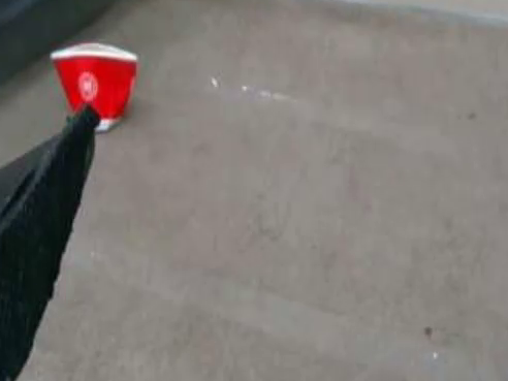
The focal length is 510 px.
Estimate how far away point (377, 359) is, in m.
0.56
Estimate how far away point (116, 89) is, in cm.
88.0
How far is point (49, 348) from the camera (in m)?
0.58
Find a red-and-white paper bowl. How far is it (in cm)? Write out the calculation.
Pixel: (98, 73)
Opposite edges: (66, 96), (136, 69)
Size in the image = √((136 - 66)² + (96 - 69)²) = 75 px
Real size ≈ 13.0 cm
Distance = focal length · real size / size in the image = 510 · 13.0 / 75 = 88.4 cm
